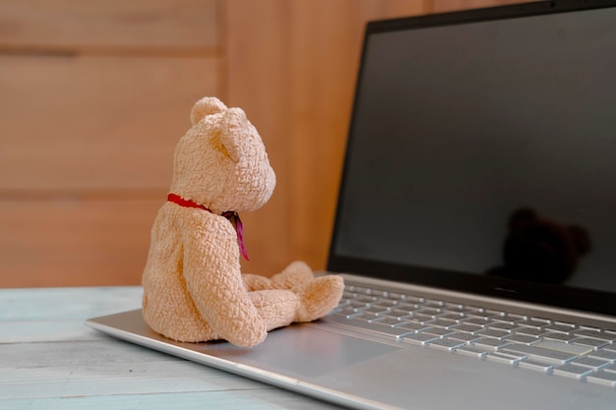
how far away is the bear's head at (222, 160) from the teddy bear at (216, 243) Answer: Approximately 0.052 m
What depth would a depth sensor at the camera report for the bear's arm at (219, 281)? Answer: Approximately 0.641 m
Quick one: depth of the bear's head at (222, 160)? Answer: Approximately 0.663 m
